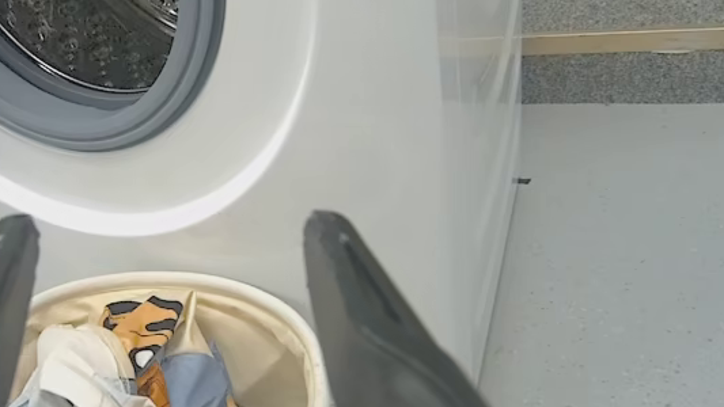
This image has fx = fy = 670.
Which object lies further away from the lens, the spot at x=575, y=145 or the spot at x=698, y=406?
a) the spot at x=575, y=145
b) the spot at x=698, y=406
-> a
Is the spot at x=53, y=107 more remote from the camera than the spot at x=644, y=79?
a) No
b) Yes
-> a
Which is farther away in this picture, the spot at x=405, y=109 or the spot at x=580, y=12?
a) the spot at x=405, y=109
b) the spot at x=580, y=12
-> b
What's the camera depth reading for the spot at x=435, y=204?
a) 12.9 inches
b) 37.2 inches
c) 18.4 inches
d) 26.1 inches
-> c
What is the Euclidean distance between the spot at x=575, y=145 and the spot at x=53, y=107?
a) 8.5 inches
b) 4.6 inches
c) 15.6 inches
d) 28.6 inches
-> d
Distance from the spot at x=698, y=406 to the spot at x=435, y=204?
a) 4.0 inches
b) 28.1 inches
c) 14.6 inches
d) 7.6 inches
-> c
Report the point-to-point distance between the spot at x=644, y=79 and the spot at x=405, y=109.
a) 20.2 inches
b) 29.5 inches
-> b
